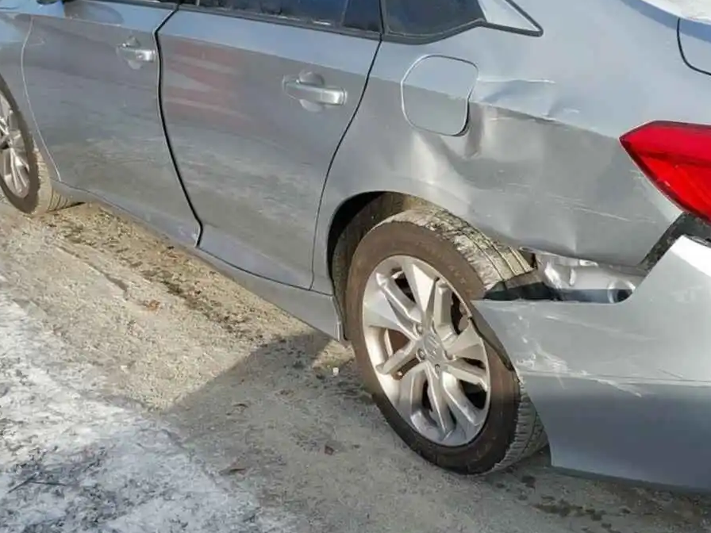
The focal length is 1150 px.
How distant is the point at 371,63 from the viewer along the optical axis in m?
3.12

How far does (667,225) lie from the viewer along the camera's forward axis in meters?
2.39

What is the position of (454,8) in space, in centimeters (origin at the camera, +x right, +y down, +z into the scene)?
(25, -67, 293)

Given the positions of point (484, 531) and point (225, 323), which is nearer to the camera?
point (484, 531)

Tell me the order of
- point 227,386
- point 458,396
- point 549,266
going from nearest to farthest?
point 549,266 < point 458,396 < point 227,386

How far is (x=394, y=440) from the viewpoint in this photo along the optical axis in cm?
354

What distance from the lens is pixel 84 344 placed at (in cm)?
439

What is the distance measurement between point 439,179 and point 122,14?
74.3 inches

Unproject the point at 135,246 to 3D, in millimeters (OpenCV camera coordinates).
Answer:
(-979, -95, 5302)

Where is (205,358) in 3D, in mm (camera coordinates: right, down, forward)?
(-524, 322, 4183)

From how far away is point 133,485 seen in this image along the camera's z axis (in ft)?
11.3

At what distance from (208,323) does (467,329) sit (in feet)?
5.39

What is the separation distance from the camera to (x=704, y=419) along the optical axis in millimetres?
2444

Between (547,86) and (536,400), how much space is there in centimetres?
76

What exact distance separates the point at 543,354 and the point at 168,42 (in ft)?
6.38

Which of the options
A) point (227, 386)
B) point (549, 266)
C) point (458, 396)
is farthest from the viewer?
point (227, 386)

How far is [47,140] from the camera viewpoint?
16.7 feet

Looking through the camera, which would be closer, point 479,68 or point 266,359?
point 479,68

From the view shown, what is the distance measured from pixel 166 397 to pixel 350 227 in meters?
0.99

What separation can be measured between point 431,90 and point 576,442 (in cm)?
95

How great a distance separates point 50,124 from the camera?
16.3 ft

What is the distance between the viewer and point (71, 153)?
490cm
